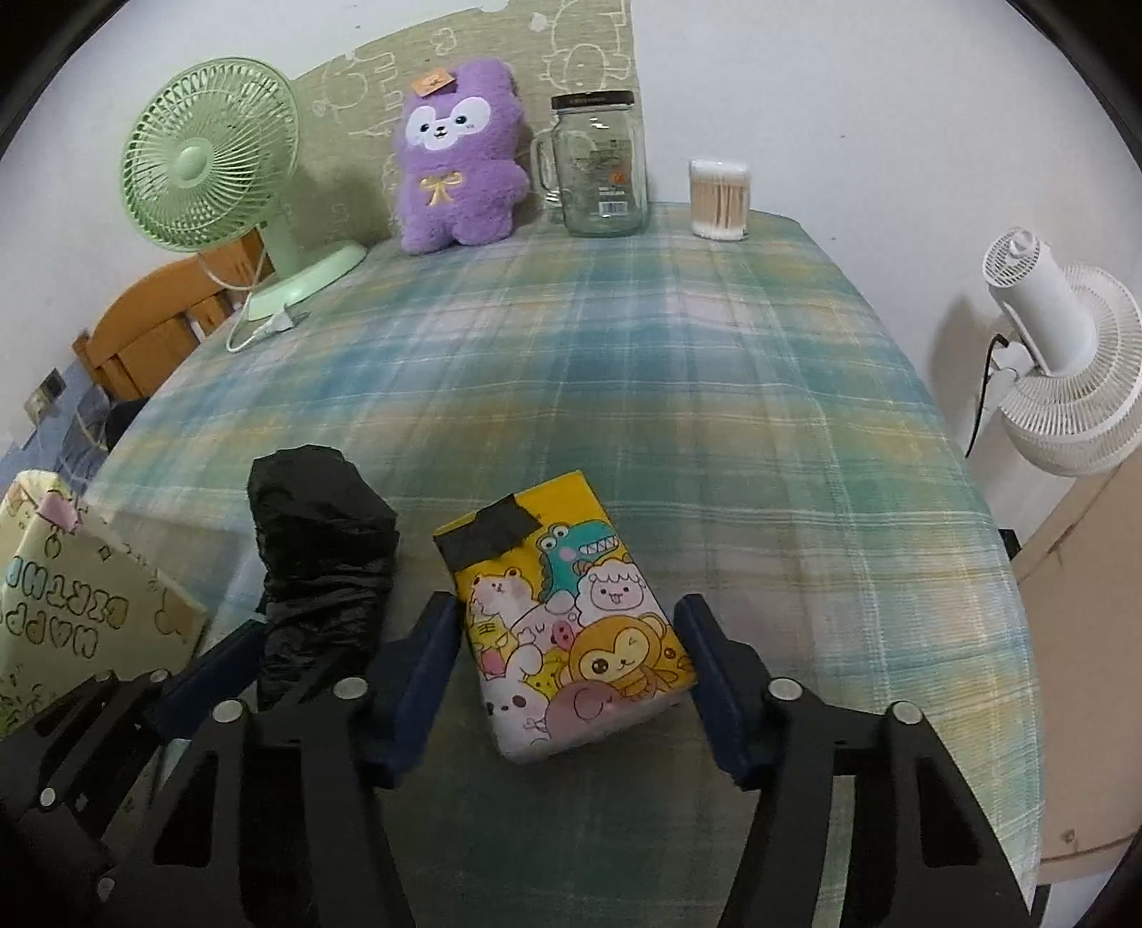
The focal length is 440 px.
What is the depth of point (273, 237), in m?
0.37
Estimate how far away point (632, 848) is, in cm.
8.7
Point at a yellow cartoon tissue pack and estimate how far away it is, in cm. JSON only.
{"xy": [564, 622], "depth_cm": 10.4}
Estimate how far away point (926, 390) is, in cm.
18.2
